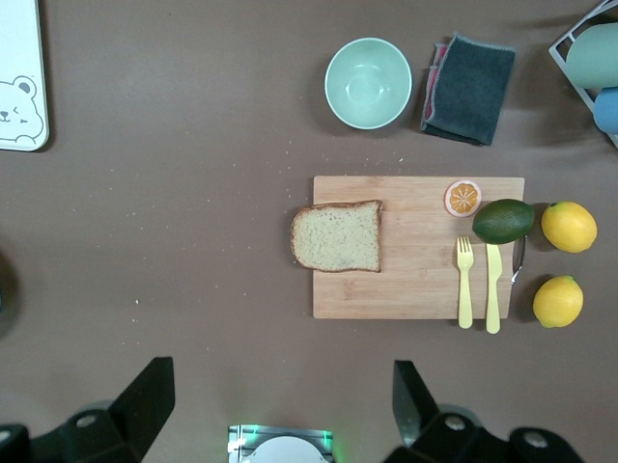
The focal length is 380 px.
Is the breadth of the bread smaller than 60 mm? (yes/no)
no

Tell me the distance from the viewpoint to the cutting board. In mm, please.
approximately 615 mm

